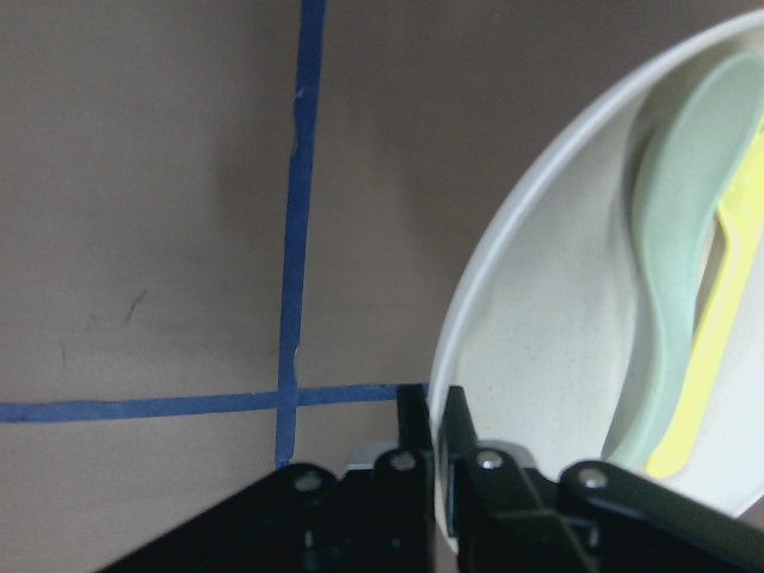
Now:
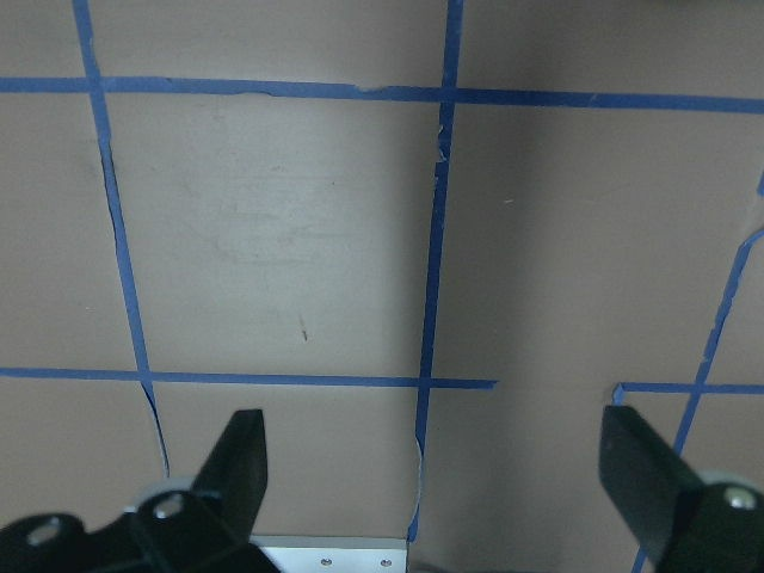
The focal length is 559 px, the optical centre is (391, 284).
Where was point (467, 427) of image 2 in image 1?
out of view
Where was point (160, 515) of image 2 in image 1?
on the gripper
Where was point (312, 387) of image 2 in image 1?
out of view
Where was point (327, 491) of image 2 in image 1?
out of view
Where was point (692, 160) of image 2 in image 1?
out of view
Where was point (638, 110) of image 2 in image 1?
out of view
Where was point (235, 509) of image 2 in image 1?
on the gripper
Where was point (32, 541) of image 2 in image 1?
on the gripper
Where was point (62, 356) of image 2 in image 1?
out of view
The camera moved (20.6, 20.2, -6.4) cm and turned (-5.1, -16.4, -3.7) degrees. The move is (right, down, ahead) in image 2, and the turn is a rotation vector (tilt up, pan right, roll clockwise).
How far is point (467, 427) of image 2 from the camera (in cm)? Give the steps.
Match in image 1: out of view, so can't triangulate
Depth by eye: about 50.4 cm
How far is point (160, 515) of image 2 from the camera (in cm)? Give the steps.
Match in image 1: it moves with the camera, so can't triangulate
Depth by eye: about 9.5 cm
